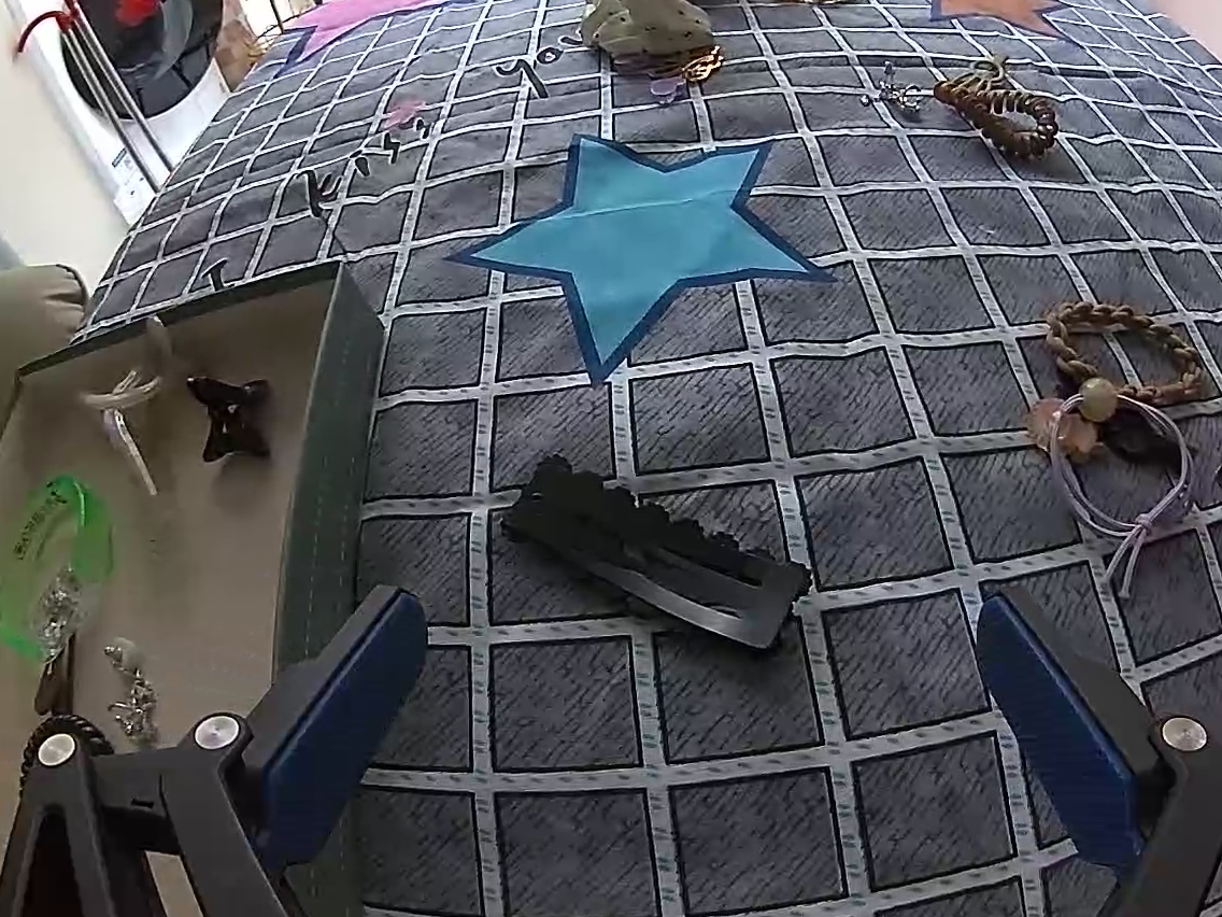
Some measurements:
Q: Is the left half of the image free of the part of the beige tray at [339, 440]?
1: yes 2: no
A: 2
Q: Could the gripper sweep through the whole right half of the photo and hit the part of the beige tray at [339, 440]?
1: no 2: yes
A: 1
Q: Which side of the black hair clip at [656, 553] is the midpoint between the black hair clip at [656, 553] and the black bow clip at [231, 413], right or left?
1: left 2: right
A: 1
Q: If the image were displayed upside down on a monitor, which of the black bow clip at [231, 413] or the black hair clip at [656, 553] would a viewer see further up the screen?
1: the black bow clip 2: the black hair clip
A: 2
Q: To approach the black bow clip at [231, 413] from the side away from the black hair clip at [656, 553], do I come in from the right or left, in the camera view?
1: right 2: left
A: 2
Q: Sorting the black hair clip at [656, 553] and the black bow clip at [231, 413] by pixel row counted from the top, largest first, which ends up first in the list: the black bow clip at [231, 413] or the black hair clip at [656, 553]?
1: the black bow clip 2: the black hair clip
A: 2
